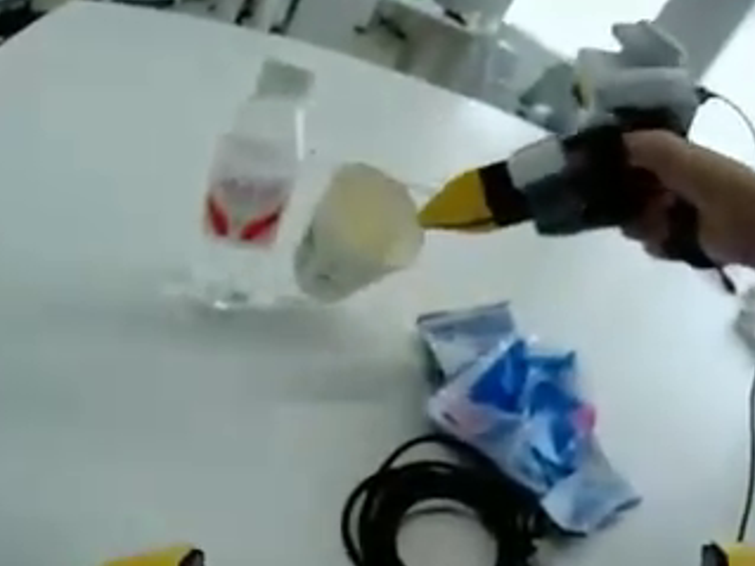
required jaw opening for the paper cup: 6.3 cm
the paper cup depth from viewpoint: 29.5 cm
